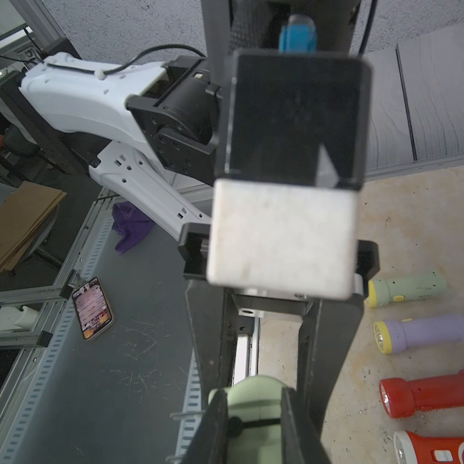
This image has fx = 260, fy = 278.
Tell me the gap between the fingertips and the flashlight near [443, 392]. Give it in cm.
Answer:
The fingertips are 36.6 cm from the flashlight near [443, 392].
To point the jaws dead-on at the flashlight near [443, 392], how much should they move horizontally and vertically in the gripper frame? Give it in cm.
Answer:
The alignment correction needed for the flashlight near [443, 392] in the tool frame is 24.1 cm right and 22.1 cm down.
